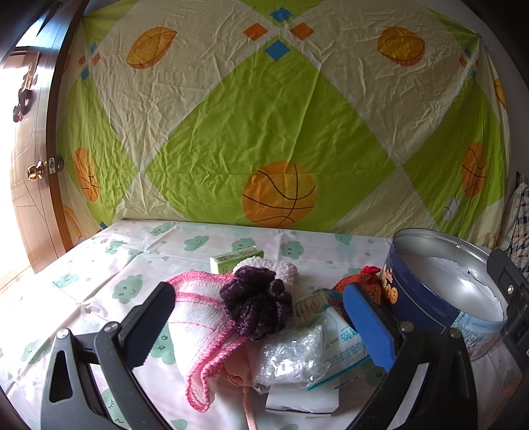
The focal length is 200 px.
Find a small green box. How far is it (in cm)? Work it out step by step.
Pixel: (236, 258)
Edge pixels: (210, 267), (263, 253)
Apparent size = sqrt((263 - 210)^2 + (267 - 253)^2) = 55 px
Real size: about 7.2 cm
Distance = focal length * real size / apparent size = 200 * 7.2 / 55 = 26.2 cm
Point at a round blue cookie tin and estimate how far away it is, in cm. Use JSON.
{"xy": [416, 307], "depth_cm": 15.7}
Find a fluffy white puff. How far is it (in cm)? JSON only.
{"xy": [281, 266], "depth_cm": 21.4}
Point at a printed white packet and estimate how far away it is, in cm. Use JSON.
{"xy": [344, 337], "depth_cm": 12.9}
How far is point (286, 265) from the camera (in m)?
0.22
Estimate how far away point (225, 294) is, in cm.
14.7
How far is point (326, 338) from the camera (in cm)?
12.9
